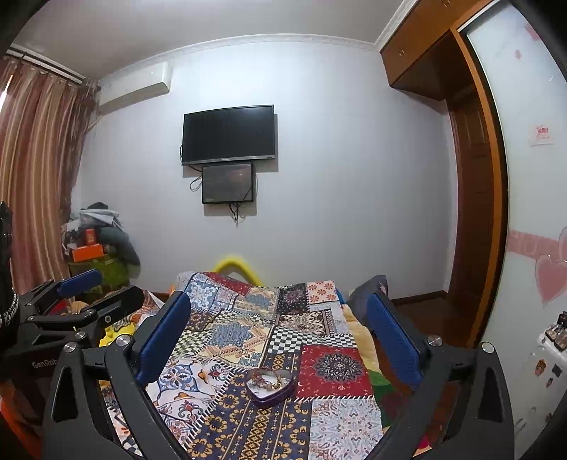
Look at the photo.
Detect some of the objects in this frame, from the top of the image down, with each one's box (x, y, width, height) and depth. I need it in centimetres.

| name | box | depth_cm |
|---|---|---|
| white air conditioner | [99, 62, 73, 54] | 135.2 |
| black wall-mounted television | [181, 105, 95, 60] | 149.7 |
| small black monitor | [202, 162, 53, 42] | 154.9 |
| orange box | [85, 229, 11, 17] | 123.1 |
| yellow curved tube | [211, 256, 52, 30] | 168.0 |
| patchwork blanket | [103, 272, 299, 188] | 29.5 |
| dark gray pillow | [347, 275, 41, 53] | 152.8 |
| purple heart-shaped box | [245, 368, 50, 40] | 31.7 |

